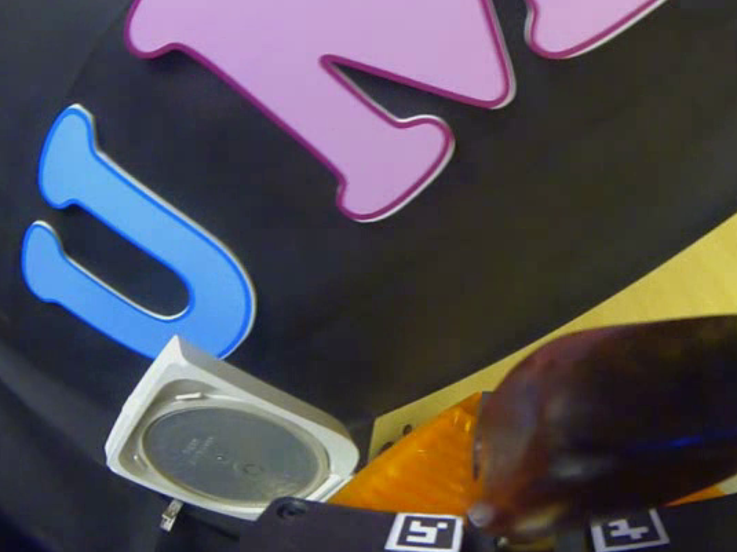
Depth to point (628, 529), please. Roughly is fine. 6 centimetres
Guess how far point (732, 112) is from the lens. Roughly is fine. 30 centimetres
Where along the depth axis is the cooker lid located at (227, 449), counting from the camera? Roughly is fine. 39 centimetres
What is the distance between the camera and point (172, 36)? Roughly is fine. 26 centimetres
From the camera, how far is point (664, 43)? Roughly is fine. 26 centimetres
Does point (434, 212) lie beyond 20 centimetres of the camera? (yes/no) yes
